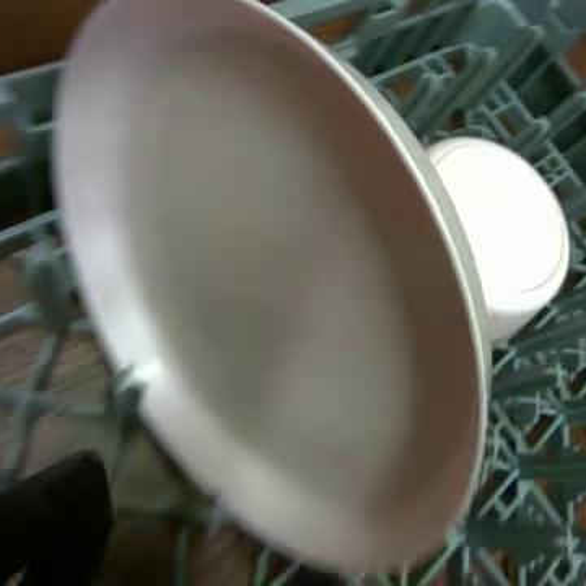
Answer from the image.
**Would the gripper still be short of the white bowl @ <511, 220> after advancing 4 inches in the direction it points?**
yes

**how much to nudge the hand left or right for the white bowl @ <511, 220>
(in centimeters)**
right by 7.5 centimeters

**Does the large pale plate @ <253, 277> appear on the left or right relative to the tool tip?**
left

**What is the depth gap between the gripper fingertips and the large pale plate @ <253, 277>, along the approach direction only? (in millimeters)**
95 millimeters

